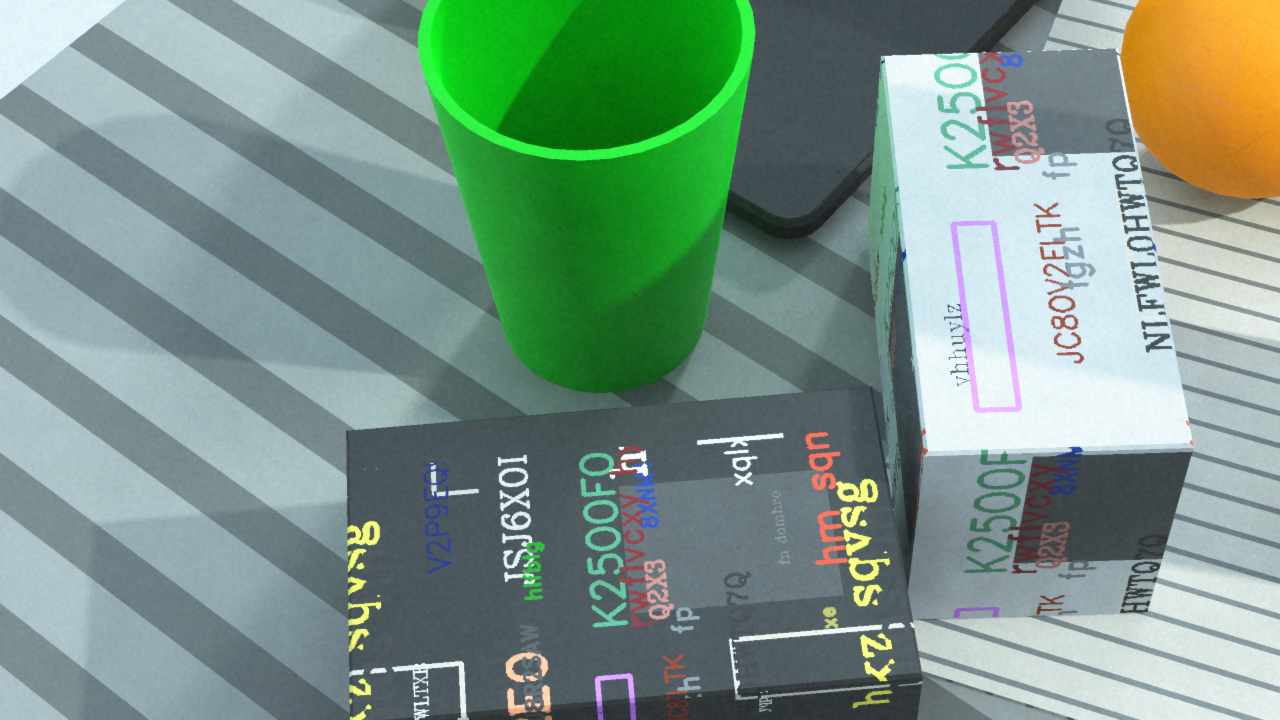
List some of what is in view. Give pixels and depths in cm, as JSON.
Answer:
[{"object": "cup", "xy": [601, 218], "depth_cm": 57.2}]

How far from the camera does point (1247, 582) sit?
0.604 meters

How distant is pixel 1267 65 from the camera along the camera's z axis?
627mm

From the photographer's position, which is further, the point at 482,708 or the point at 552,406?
the point at 552,406

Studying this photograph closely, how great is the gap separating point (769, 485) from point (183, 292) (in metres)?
0.202

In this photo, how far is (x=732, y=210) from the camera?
2.220 ft

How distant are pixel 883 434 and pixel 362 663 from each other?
17.1 centimetres

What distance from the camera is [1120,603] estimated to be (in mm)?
595

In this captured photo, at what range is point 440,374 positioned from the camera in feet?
2.134

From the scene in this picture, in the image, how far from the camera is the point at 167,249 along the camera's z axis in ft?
2.228

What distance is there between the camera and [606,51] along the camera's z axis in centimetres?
62.6

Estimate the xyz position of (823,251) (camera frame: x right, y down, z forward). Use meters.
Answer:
(0.051, -0.030, 0.672)

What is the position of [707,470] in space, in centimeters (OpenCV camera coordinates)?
(1.6, 2.6, 55.5)

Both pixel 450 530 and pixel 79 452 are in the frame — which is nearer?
pixel 450 530

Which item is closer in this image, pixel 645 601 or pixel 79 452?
pixel 645 601

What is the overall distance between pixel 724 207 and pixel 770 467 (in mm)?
86

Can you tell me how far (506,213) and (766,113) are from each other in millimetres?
135

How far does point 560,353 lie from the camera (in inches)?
24.83
